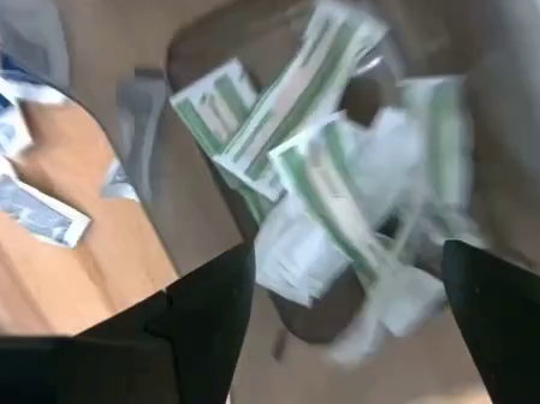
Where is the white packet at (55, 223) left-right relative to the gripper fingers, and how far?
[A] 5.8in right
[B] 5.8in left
B
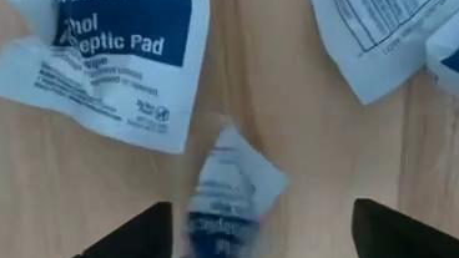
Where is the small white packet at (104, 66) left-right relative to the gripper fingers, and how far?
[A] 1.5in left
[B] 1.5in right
A
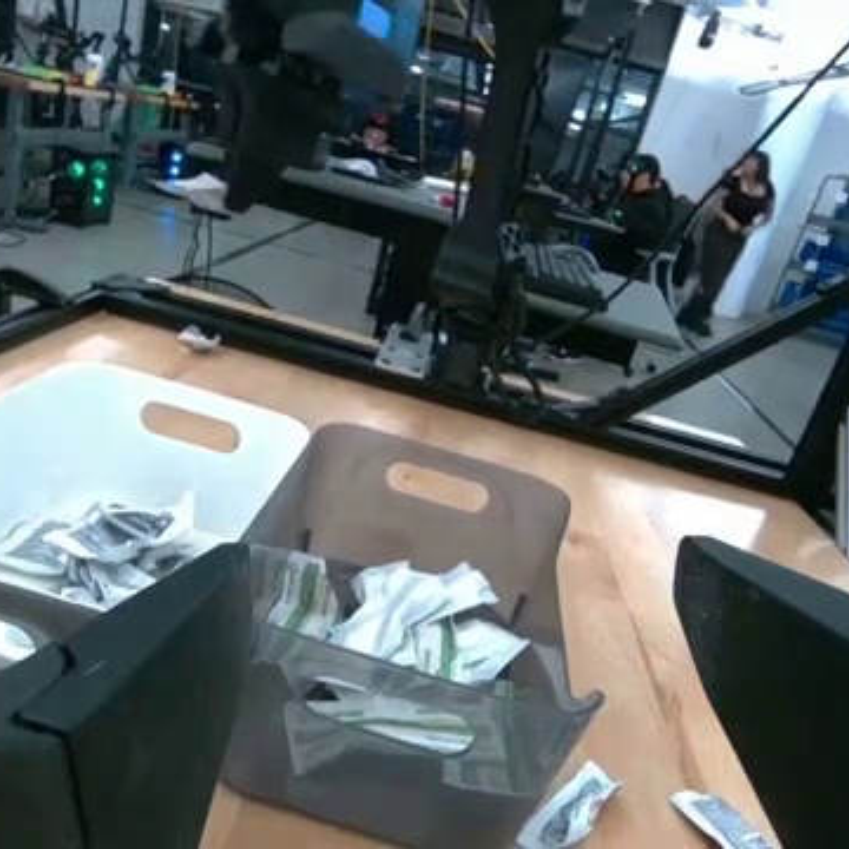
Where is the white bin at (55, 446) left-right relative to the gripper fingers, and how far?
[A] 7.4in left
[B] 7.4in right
A
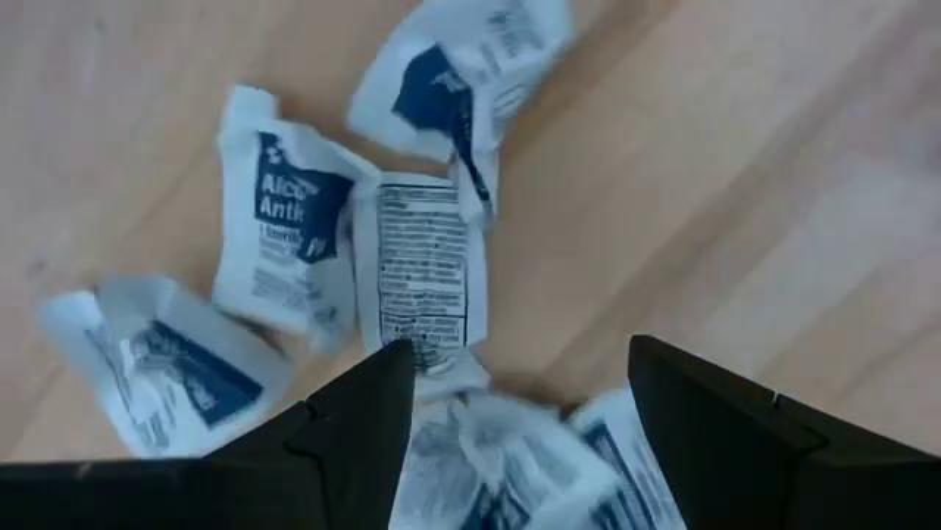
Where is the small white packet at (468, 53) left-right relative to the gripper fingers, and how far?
0.4in left.
